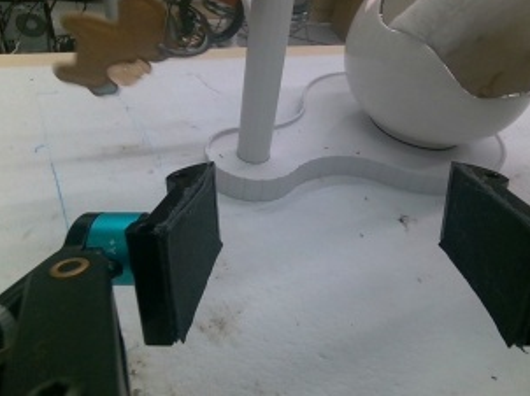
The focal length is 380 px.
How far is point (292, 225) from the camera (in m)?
0.212
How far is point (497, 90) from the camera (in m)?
0.287
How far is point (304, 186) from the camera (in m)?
0.241
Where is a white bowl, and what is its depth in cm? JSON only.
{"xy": [443, 81], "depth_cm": 22.3}
